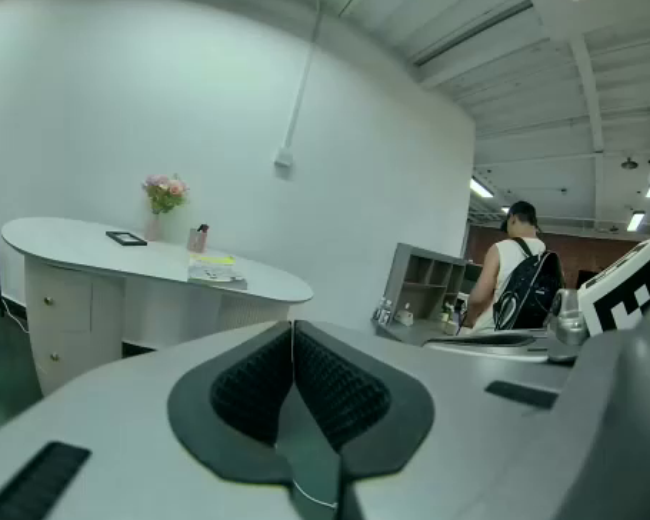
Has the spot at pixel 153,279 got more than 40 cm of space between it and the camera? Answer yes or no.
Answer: Yes
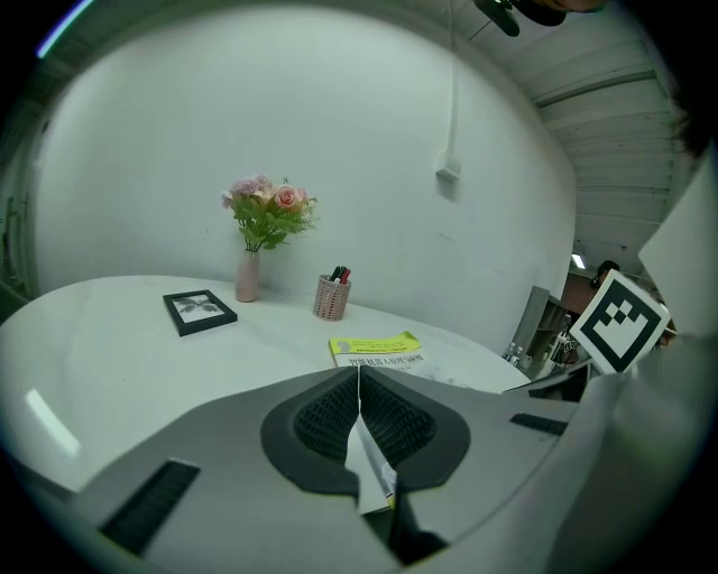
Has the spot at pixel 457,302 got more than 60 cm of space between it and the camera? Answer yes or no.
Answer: Yes
